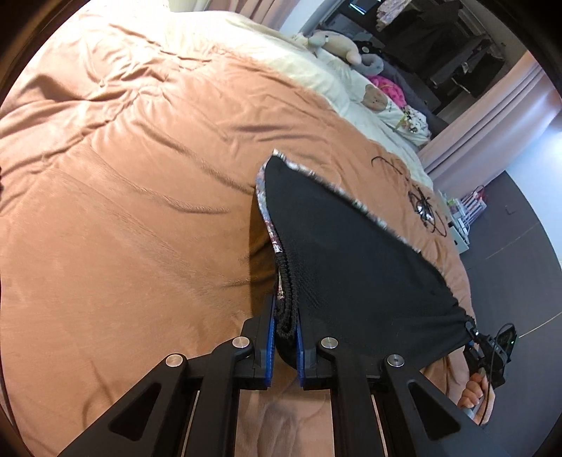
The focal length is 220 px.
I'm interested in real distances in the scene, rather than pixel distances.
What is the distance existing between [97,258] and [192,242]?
0.100 m

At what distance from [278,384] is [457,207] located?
166.1cm

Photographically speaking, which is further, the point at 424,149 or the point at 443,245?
the point at 424,149

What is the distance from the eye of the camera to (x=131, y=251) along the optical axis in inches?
6.51

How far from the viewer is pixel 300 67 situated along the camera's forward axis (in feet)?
1.925

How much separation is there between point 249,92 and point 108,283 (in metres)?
0.467

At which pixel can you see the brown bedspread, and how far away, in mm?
(123, 210), 176 mm

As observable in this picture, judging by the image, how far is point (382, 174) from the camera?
1.802 feet

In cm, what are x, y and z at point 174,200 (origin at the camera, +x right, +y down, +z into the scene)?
(-11.9, -4.8, 21.4)

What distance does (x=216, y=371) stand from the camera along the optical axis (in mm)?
60

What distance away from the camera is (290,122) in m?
0.402

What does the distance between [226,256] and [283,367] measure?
12.5 cm

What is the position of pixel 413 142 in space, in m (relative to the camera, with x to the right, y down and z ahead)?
(0.960, -0.742, 1.259)

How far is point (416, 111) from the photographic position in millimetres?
1151

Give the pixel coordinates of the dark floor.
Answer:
[519, 246]

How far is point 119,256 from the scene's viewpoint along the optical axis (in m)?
0.157

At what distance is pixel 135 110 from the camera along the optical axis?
0.236 m

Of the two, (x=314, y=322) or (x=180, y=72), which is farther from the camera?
(x=180, y=72)

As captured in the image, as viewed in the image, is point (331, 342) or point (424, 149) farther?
point (424, 149)
